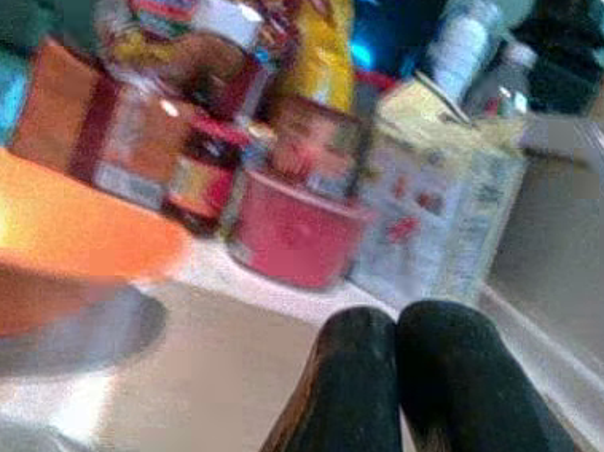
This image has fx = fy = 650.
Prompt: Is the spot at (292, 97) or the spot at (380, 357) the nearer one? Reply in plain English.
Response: The spot at (380, 357) is nearer the lens.

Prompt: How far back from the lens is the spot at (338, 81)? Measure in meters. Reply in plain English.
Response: 0.662 m or so.

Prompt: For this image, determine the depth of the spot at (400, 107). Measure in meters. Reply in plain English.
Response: Estimated at 0.639 m.

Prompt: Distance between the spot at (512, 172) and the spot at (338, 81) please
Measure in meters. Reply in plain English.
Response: Roughly 0.202 m in a straight line.

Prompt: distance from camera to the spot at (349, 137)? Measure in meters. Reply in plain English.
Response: The depth is 0.576 m.

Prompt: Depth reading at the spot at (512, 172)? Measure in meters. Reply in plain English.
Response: Around 0.572 m.

